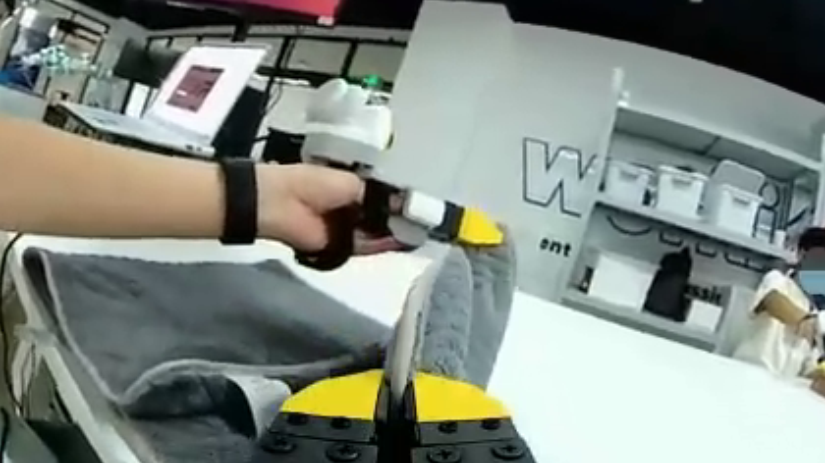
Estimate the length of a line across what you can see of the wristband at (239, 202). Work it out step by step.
Physical size: about 6.4 cm
Edges: (238, 159), (240, 243)
Size in pixels = sqrt((240 - 238)^2 + (243 - 159)^2) = 84 px
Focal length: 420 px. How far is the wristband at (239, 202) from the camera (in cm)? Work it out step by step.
Distance = focal length * physical size / size in pixels = 420 * 6.4 / 84 = 32.0 cm
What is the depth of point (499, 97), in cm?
296.6
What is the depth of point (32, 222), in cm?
21.3
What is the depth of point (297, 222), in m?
0.31
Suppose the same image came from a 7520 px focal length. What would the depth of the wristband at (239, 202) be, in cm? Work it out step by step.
Distance = focal length * physical size / size in pixels = 7520 * 6.4 / 84 = 573.0 cm
